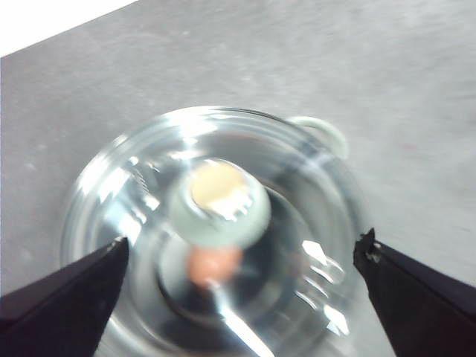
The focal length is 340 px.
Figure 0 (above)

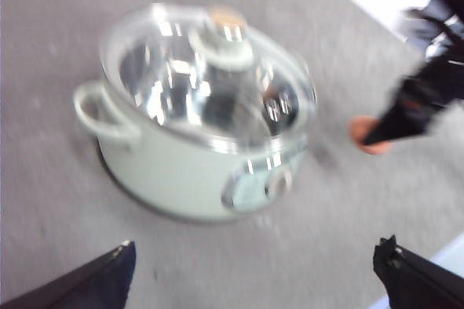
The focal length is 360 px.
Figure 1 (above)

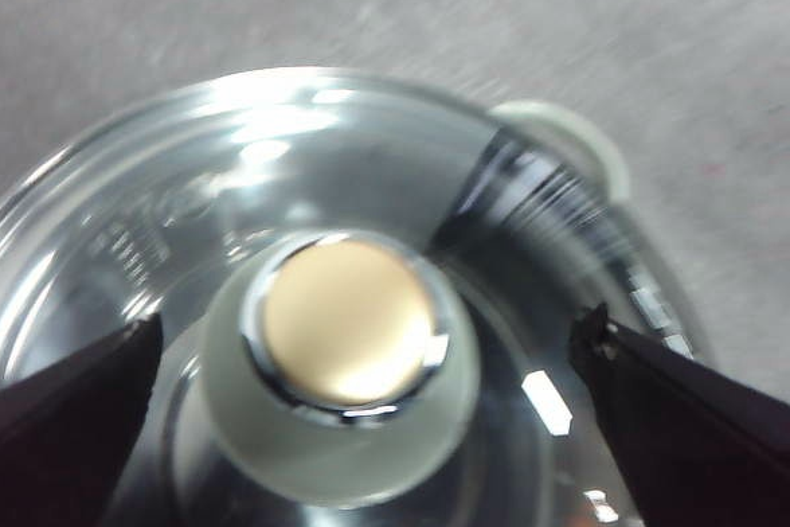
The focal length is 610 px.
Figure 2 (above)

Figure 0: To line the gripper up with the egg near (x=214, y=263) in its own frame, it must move 0.121 m down.
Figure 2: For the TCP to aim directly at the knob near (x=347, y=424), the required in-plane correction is 0.005 m to the left and 0.020 m down.
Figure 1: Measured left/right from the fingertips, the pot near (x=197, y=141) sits 0.053 m to the left.
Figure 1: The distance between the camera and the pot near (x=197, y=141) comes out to 0.318 m.
